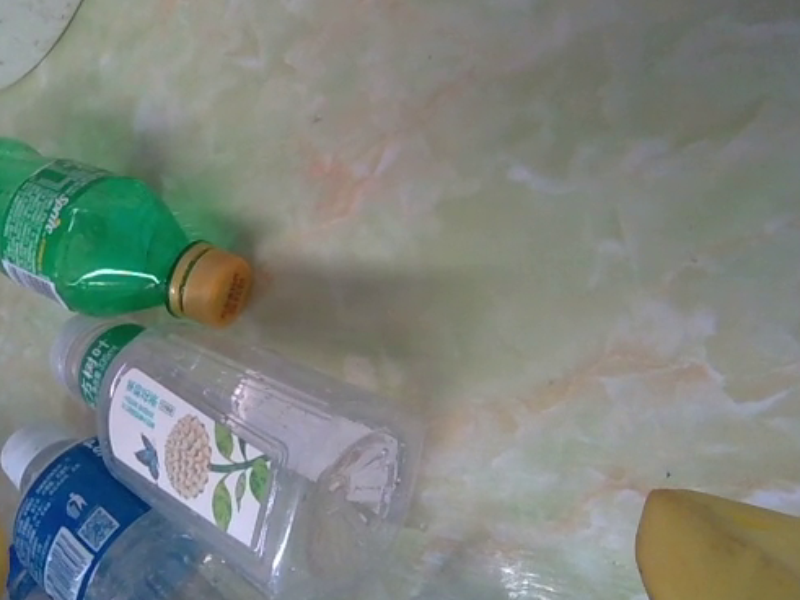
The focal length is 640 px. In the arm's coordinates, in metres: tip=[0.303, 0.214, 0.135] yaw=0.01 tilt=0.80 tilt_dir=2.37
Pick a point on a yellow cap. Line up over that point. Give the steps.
Yellow cap: at (210, 284)
Where the gripper would land: (557, 430)
Error right in the image ≈ -0.112 m
Error up in the image ≈ 0.051 m
Image right, in the arm's axes = (cos(yaw), sin(yaw)) = (cos(0.01), sin(0.01)) = (1.000, 0.010)
Image up, in the arm's axes = (-sin(yaw), cos(yaw)) = (-0.010, 1.000)
Move = error right · image right + error up · image up = -0.112 · (1.000, 0.010) + 0.051 · (-0.010, 1.000) = (-0.113, 0.050) m
New position = tip + move = (0.303, 0.214) + (-0.113, 0.050) = (0.190, 0.264) m
Distance to move = √((-0.113)² + 0.050²) = 0.124 m
Lined up before moving (within 0.02 m)? 0.124 ≥ 0.02, so no
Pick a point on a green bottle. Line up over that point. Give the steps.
Green bottle: at (77, 232)
Where the gripper would land: (557, 430)
Error right in the image ≈ -0.158 m
Error up in the image ≈ 0.074 m
Image right, in the arm's axes = (cos(yaw), sin(yaw)) = (cos(0.01), sin(0.01)) = (1.000, 0.010)
Image up, in the arm's axes = (-sin(yaw), cos(yaw)) = (-0.010, 1.000)
Move = error right · image right + error up · image up = -0.158 · (1.000, 0.010) + 0.074 · (-0.010, 1.000) = (-0.159, 0.072) m
New position = tip + move = (0.303, 0.214) + (-0.159, 0.072) = (0.144, 0.286) m
Distance to move = √((-0.159)² + 0.072²) = 0.175 m
Lined up before moving (within 0.02 m)? 0.175 ≥ 0.02, so no
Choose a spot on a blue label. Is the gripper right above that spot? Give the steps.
Blue label: at (77, 509)
Where the gripper would land: (557, 430)
Error right in the image ≈ -0.153 m
Error up in the image ≈ -0.029 m
Image right, in the arm's axes = (cos(yaw), sin(yaw)) = (cos(0.01), sin(0.01)) = (1.000, 0.010)
Image up, in the arm's axes = (-sin(yaw), cos(yaw)) = (-0.010, 1.000)
Move = error right · image right + error up · image up = -0.153 · (1.000, 0.010) + (-0.029) · (-0.010, 1.000) = (-0.153, -0.031) m
New position = tip + move = (0.303, 0.214) + (-0.153, -0.031) = (0.150, 0.183) m
Distance to move = √((-0.153)² + (-0.031)²) = 0.156 m
Lined up (within 0.02 m)? 0.156 ≥ 0.02, so no
